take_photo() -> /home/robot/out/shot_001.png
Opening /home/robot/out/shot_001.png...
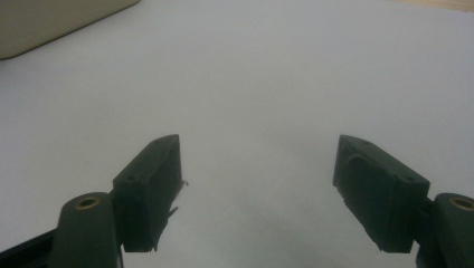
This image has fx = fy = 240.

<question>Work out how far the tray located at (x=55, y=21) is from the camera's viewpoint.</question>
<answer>13.7 inches</answer>
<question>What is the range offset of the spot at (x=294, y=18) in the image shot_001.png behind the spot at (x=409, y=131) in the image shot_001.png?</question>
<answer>5.5 inches</answer>
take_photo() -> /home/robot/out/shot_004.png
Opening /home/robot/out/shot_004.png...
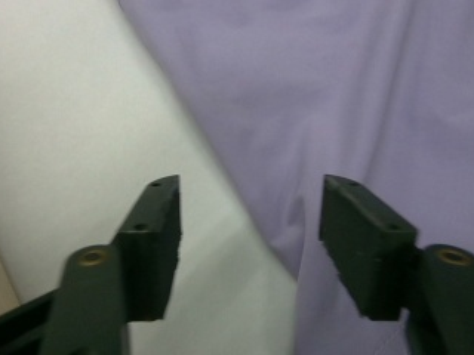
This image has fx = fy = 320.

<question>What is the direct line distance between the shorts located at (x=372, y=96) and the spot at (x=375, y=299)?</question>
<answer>4.8 inches</answer>
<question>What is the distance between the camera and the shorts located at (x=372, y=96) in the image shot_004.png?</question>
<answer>6.6 inches</answer>
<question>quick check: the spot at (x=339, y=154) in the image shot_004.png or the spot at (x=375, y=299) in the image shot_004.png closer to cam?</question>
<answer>The spot at (x=375, y=299) in the image shot_004.png</answer>
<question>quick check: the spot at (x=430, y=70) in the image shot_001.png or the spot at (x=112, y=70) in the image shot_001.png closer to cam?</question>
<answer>The spot at (x=430, y=70) in the image shot_001.png</answer>
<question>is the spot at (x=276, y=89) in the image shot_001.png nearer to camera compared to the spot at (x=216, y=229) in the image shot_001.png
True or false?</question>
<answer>False</answer>
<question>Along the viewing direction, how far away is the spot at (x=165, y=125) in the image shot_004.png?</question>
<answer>6.5 inches</answer>
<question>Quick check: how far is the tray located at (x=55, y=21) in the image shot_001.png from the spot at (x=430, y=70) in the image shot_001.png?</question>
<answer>18.6 inches</answer>
